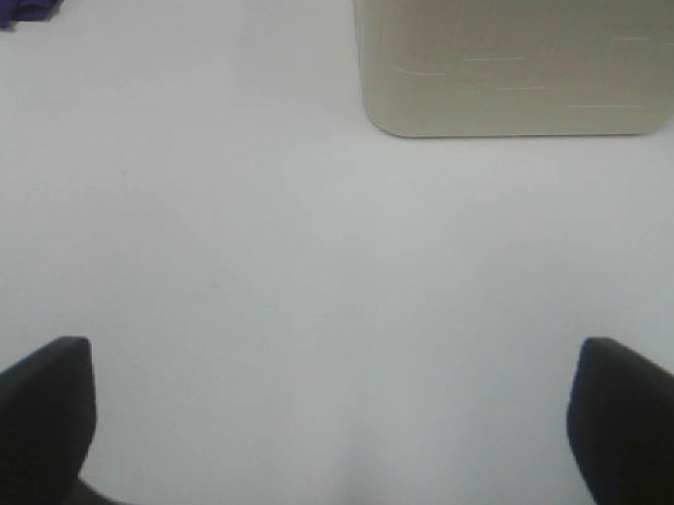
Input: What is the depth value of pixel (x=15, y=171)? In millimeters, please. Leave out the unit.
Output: 404
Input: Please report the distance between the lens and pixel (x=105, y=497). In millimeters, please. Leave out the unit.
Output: 310
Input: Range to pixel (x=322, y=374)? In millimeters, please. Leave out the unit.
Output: 342
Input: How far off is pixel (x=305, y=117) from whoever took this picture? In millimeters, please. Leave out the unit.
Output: 432
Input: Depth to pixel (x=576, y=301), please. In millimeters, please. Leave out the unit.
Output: 367
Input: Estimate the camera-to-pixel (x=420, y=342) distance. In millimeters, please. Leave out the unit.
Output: 352
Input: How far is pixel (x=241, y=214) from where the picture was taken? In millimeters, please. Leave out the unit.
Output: 391
